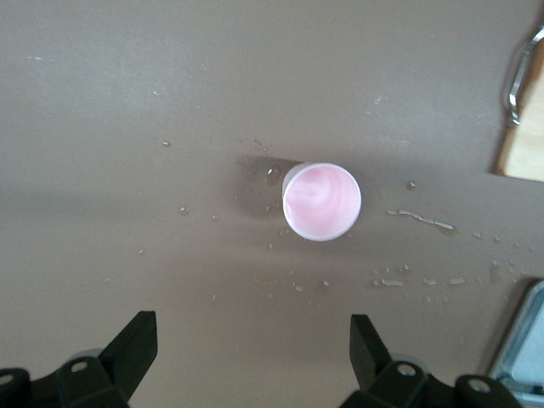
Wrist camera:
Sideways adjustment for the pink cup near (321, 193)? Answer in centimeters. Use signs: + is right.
6.5
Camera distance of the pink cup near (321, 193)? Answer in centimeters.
38.6
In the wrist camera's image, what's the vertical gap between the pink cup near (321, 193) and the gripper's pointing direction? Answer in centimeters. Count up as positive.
5.9
